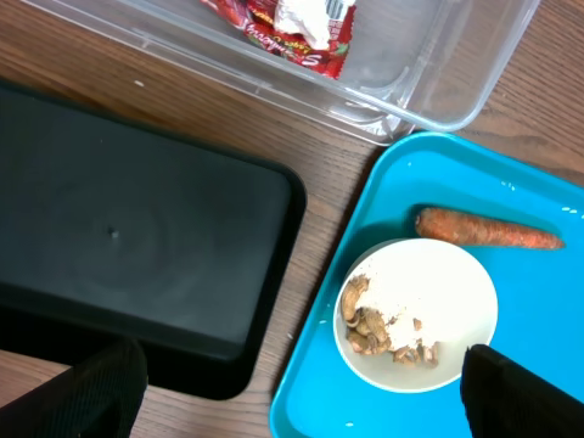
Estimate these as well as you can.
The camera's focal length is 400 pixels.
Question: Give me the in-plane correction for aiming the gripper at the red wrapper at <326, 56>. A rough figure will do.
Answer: 1 inch to the right and 2 inches up to line up with the red wrapper at <326, 56>.

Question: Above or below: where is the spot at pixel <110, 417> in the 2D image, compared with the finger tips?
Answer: In the 2D image, the spot at pixel <110, 417> is below the finger tips.

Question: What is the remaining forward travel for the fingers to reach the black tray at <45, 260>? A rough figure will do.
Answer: Still 8 inches.

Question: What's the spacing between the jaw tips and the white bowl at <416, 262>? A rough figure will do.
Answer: I'd put it at 9 inches.

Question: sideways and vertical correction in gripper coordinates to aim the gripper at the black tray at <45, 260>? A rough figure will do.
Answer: Aligning the claw with the black tray at <45, 260> in the gripper's frame takes 8 inches left and 4 inches down.

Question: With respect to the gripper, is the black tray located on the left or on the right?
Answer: Going by the photo, left.

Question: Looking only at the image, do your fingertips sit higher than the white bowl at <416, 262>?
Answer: No.

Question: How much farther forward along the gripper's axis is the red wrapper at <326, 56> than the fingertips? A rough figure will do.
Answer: About 8 inches.

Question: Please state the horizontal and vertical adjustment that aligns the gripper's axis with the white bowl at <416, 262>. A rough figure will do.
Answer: The in-plane displacement from the gripper axis to the white bowl at <416, 262> amounts to 3 inches right and 4 inches down.

